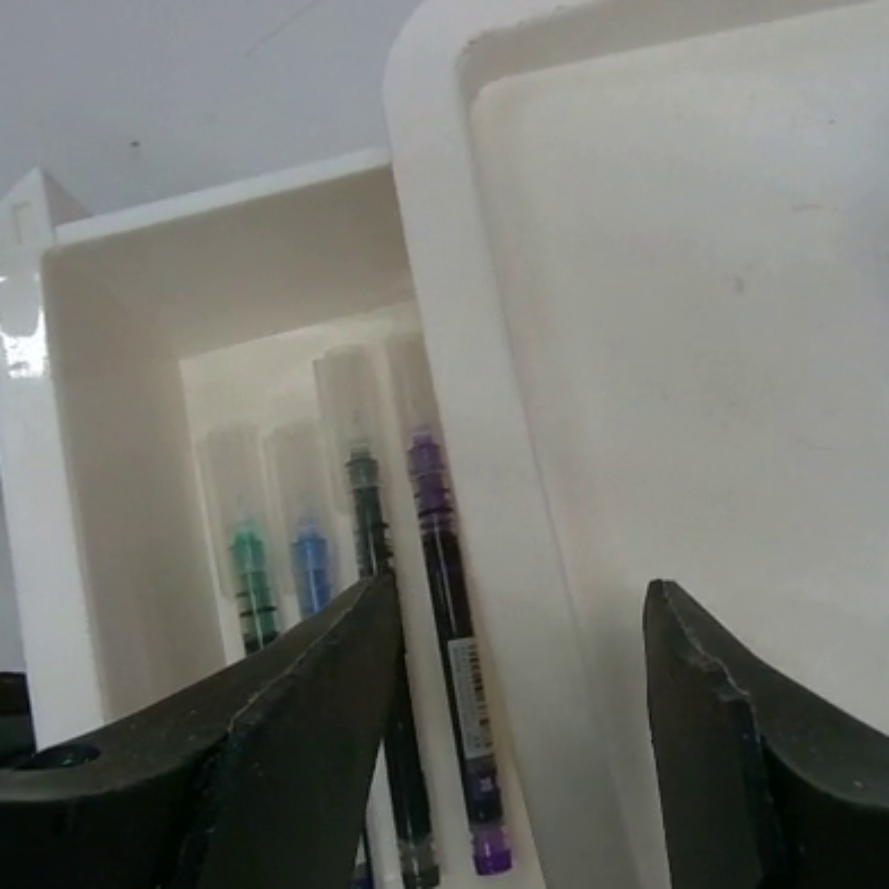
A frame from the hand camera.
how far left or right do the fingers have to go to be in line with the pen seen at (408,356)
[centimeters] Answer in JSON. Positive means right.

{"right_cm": -3.5}

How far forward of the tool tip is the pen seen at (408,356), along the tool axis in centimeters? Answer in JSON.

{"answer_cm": 10.3}

